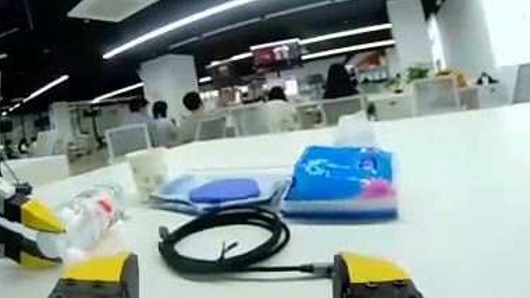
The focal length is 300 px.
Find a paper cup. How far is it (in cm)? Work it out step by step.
Location: (149, 162)
Opposite edges: (134, 179), (166, 168)
Size in the image = √((166 - 134)² + (179 - 168)²) = 34 px
Real size ≈ 6.0 cm
Distance from the camera = focal length × real size / size in the image = 300 × 6.0 / 34 = 52.9 cm
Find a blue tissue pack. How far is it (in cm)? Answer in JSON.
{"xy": [340, 183], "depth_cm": 29.7}
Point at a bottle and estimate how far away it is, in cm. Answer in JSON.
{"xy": [89, 215], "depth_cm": 31.2}
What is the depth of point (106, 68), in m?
5.017
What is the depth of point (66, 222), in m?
0.285
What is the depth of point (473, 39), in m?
2.688
